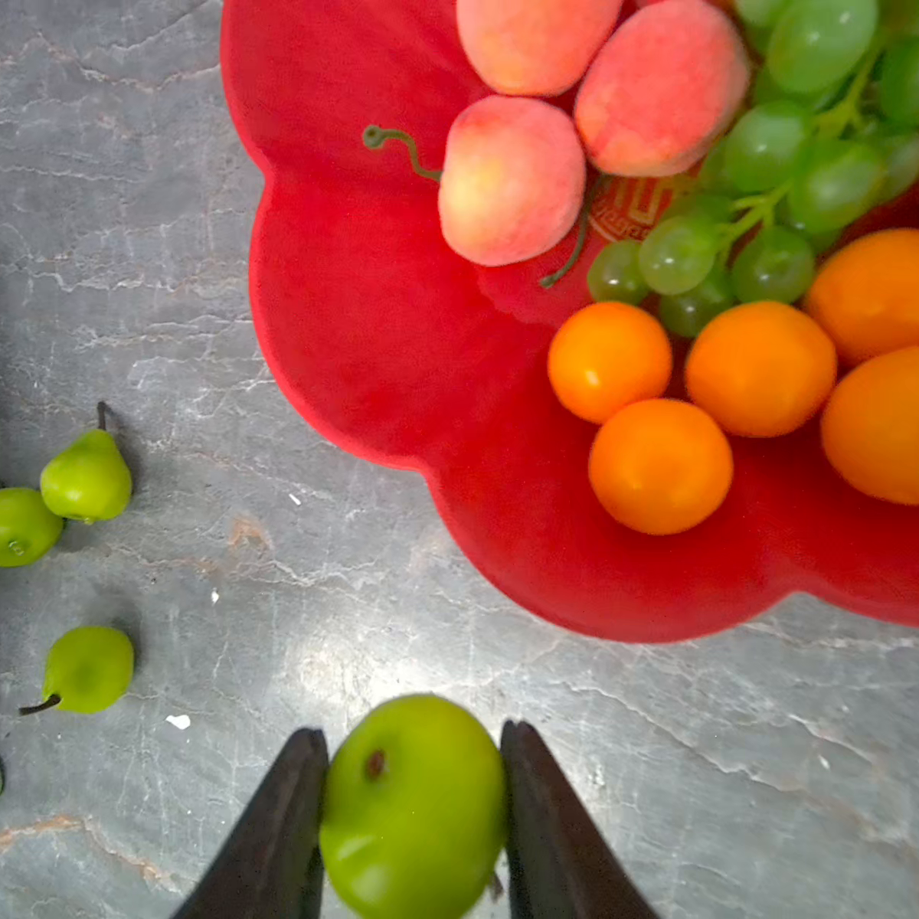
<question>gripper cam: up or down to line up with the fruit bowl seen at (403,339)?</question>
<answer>Up.</answer>
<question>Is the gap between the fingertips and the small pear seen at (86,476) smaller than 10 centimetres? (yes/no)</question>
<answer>No.</answer>
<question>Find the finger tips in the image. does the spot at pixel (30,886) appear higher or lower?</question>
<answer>Lower.</answer>
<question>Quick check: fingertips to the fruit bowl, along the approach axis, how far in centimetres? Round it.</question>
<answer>Approximately 9 centimetres.</answer>
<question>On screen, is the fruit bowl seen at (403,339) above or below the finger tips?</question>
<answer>Above.</answer>
